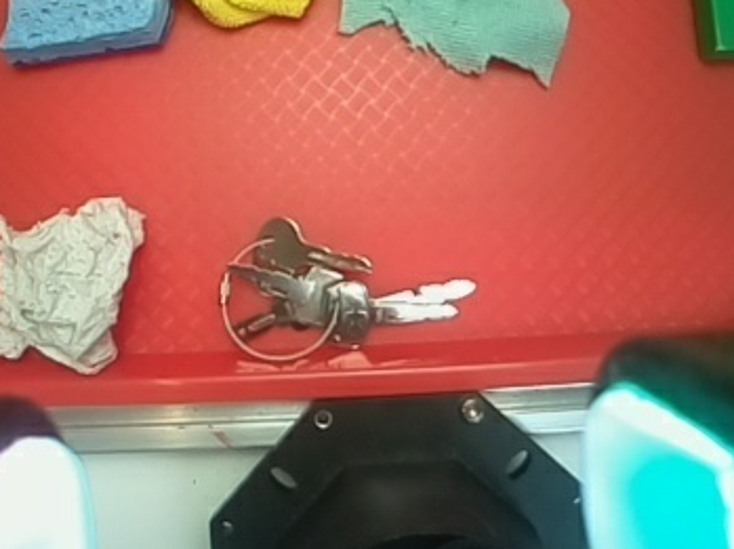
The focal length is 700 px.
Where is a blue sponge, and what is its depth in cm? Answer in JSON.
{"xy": [83, 17], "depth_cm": 27.5}
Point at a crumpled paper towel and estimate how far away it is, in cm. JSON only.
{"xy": [62, 285], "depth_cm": 24.7}
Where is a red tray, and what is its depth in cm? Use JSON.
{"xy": [648, 251], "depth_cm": 29.0}
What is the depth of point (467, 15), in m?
0.292
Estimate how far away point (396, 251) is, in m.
0.290
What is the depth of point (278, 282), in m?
0.283
